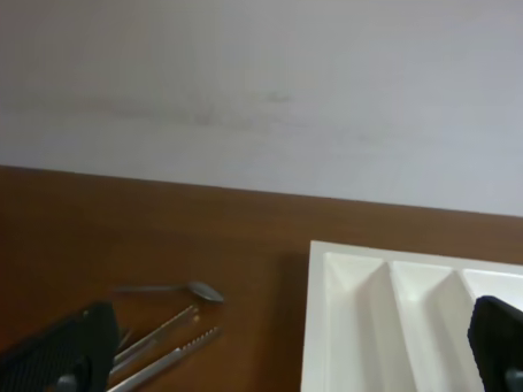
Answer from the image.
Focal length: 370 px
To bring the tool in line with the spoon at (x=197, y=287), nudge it left.
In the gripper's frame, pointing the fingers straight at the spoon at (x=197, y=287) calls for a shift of 11.6 cm left and 22.5 cm down.
